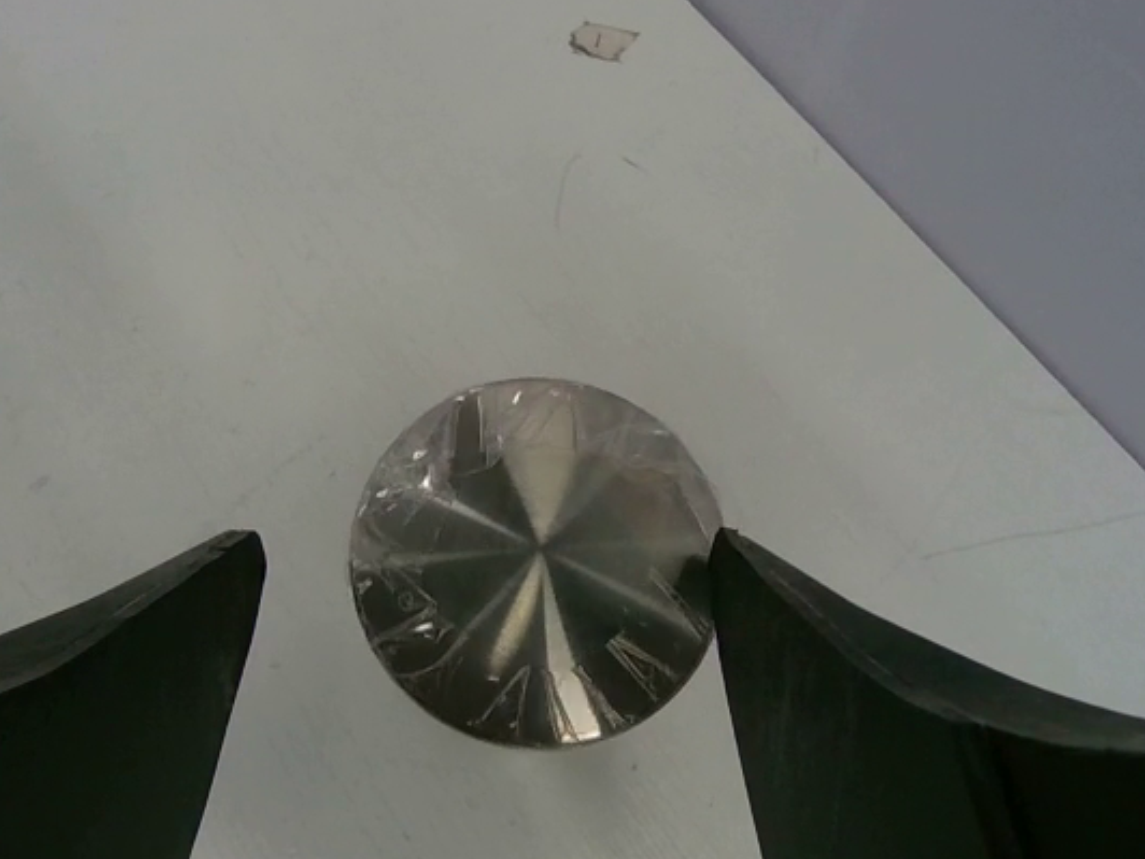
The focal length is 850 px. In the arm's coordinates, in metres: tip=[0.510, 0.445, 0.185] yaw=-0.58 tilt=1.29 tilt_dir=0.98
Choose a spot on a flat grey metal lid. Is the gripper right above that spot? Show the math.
Flat grey metal lid: pixel (536, 560)
Where the gripper would land: (483, 554)
Offset right in the image ≈ 0.009 m
Offset up in the image ≈ -0.003 m
Image right, in the arm's axes = (cos(yaw), sin(yaw)) = (cos(-0.58), sin(-0.58)) = (0.836, -0.548)
Image up, in the arm's axes = (-sin(yaw), cos(yaw)) = (0.548, 0.836)
Move = offset right · image right + offset up · image up = 0.009 · (0.836, -0.548) + (-0.003) · (0.548, 0.836) = (0.006, -0.007) m
New position = tip + move = (0.510, 0.445) + (0.006, -0.007) = (0.516, 0.438) m
Distance to move = √(0.006² + (-0.007)²) = 0.009 m
Lined up (within 0.02 m)? 0.009 < 0.02, so yes
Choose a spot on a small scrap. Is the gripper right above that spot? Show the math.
Small scrap: pixel (599, 39)
Where the gripper would land: (483, 554)
Offset right in the image ≈ 0.048 m
Offset up in the image ≈ 0.291 m
Image right, in the arm's axes = (cos(yaw), sin(yaw)) = (cos(-0.58), sin(-0.58)) = (0.836, -0.548)
Image up, in the arm's axes = (-sin(yaw), cos(yaw)) = (0.548, 0.836)
Move = offset right · image right + offset up · image up = 0.048 · (0.836, -0.548) + 0.291 · (0.548, 0.836) = (0.200, 0.217) m
New position = tip + move = (0.510, 0.445) + (0.200, 0.217) = (0.710, 0.662) m
Distance to move = √(0.200² + 0.217²) = 0.295 m
Lined up (within 0.02 m)? 0.295 ≥ 0.02, so no
